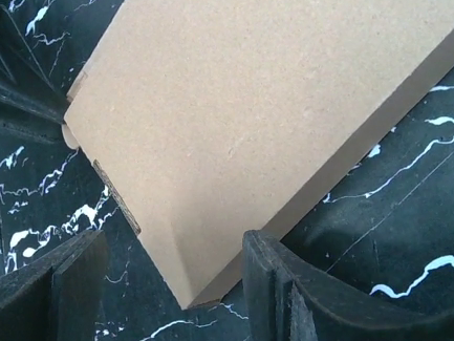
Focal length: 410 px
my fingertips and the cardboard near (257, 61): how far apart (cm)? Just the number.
7.5

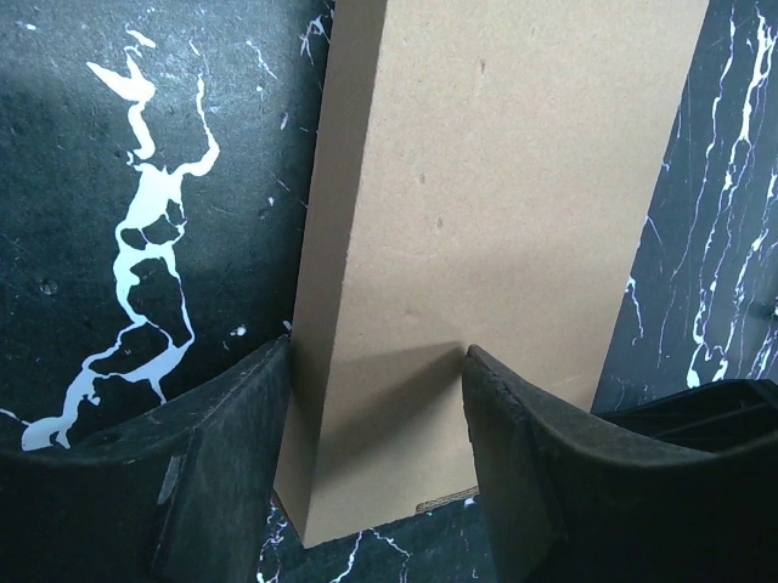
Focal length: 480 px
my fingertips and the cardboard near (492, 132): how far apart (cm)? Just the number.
7.4

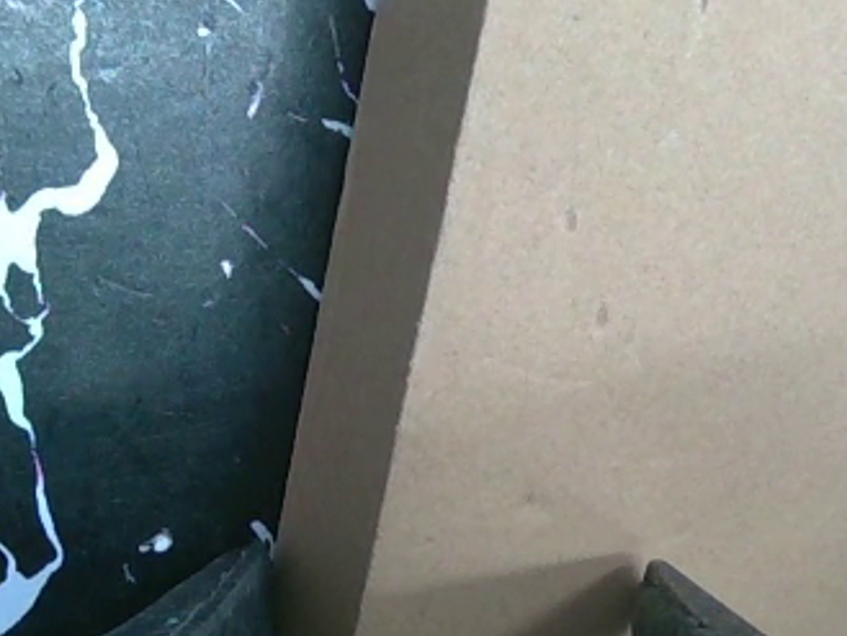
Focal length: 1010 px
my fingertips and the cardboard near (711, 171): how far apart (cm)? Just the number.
6.9

